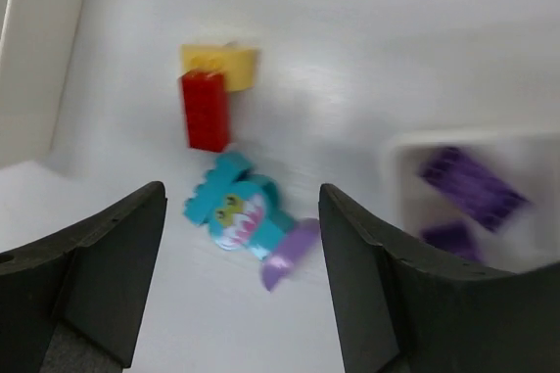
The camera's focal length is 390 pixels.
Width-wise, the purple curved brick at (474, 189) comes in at three centimetres.
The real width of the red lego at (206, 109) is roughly four centimetres.
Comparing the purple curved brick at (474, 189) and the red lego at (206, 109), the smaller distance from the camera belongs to the purple curved brick.
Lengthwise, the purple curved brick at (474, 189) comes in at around six centimetres.
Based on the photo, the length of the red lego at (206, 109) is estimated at seven centimetres.
